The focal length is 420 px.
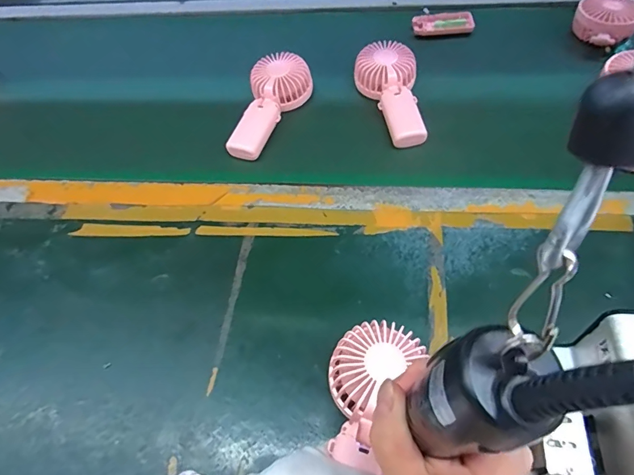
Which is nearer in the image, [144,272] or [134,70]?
[144,272]

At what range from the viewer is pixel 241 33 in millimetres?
722

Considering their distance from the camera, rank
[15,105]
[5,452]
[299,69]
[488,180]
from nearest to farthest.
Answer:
[5,452], [488,180], [299,69], [15,105]

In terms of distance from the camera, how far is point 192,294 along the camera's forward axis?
0.464 m

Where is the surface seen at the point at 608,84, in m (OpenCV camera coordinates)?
(0.375, -0.197, 0.532)

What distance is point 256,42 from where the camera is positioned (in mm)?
705

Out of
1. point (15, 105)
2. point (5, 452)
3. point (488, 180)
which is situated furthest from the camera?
point (15, 105)

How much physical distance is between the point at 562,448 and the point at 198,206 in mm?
437

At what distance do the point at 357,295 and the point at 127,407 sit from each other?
24.5 cm

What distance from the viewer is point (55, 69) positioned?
0.741 meters

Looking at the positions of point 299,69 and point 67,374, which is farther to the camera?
point 299,69

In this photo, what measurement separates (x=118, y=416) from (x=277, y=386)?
151 millimetres

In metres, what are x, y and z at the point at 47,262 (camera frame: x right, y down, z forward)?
(-0.315, 0.029, 0.507)

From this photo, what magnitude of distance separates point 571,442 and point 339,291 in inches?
9.41

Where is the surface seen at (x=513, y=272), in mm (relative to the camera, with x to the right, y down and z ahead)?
(205, 37, 437)

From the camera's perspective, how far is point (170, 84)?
2.304 feet

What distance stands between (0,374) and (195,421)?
0.215 metres

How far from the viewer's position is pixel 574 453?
25.5 cm

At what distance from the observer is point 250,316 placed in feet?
1.461

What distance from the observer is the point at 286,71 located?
0.600 metres

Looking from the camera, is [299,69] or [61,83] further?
[61,83]

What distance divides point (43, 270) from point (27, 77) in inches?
16.88

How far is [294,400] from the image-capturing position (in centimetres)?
39.0
